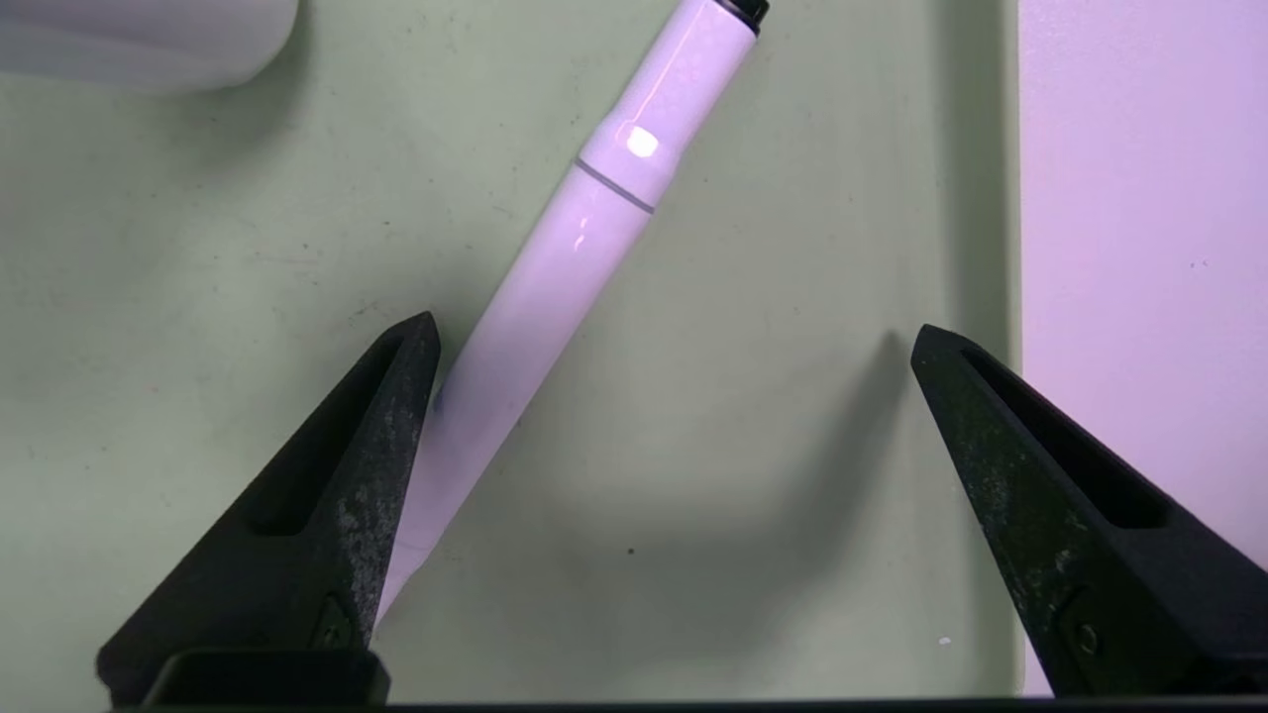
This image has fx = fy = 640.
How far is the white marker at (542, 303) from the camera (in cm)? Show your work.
Real span ≈ 1.6 cm
Opposite edges: (504, 280), (579, 325)
Span in the image = √((579 - 504)² + (325 - 280)²) = 87 px
Depth = focal length × real span / span in the image = 640 × 1.6 / 87 = 11.8 cm
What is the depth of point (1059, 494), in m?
0.080
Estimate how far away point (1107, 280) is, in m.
0.135
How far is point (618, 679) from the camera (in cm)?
16.5
